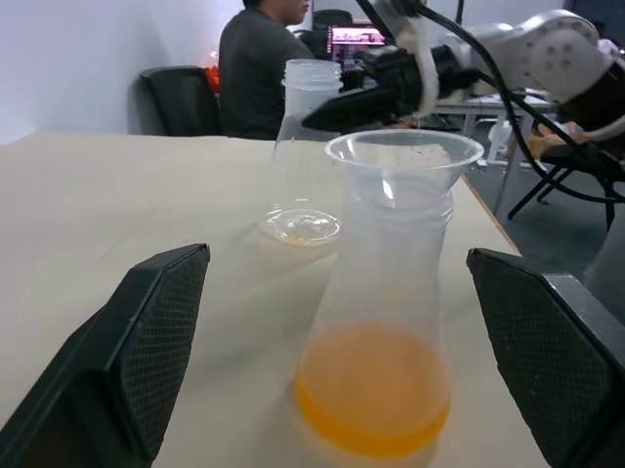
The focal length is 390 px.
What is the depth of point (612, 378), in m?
0.057
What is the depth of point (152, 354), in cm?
6.6
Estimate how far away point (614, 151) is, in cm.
32.8
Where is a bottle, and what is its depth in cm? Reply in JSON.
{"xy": [300, 218], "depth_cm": 38.2}
